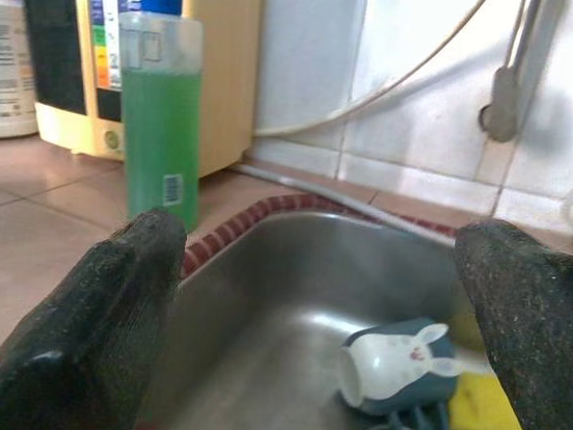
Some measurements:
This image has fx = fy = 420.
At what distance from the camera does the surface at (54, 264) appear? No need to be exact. 30 cm
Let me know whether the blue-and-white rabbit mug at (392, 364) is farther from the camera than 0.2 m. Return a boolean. True
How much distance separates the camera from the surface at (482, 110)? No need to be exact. 44 cm
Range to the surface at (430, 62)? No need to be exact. 45 cm
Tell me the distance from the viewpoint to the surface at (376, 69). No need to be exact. 47 cm
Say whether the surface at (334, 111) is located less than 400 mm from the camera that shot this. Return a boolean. False
